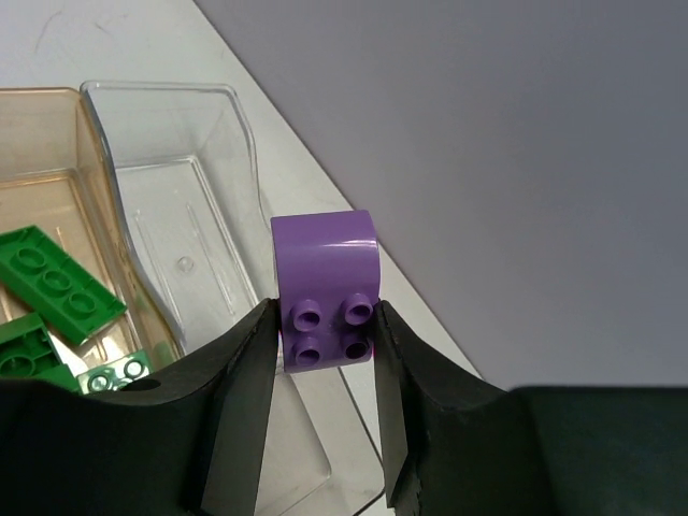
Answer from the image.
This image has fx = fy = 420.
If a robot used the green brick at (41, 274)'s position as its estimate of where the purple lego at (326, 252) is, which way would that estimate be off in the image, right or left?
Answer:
left
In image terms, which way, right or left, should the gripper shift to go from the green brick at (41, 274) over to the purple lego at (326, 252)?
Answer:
right
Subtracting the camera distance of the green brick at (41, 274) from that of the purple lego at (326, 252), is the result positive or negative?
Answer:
negative
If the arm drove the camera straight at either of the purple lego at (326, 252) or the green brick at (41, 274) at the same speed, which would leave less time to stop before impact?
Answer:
the purple lego
